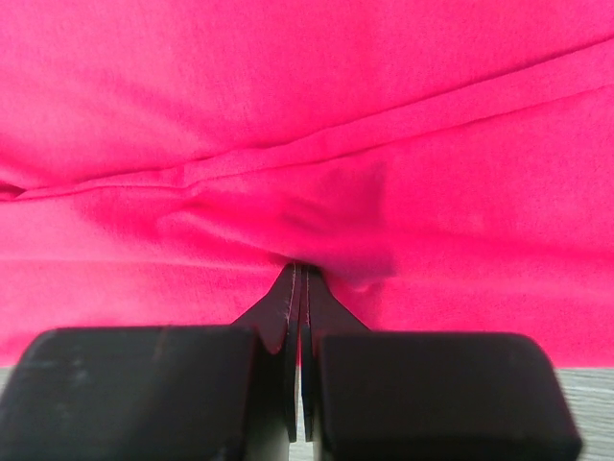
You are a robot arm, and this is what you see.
1. Please identify which of the surface at column 242, row 388 and the surface at column 88, row 94 is nearest the camera. Tell me briefly.
Going with the surface at column 242, row 388.
2. How far from the camera would you say the surface at column 408, row 265 is? Answer in a sentence.
Its depth is about 5.2 in.
3. what depth is the surface at column 545, row 245 at
Answer in a sentence.
I'd estimate 4.9 in.
